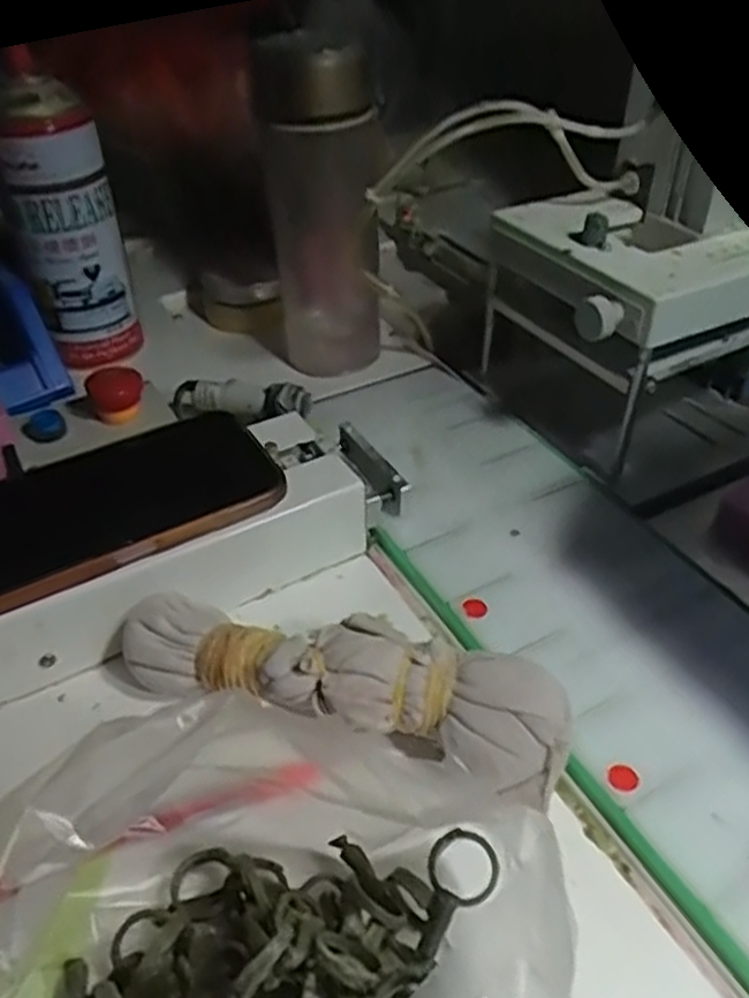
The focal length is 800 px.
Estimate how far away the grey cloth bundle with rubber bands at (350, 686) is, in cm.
30.9
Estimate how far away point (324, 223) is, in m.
0.456
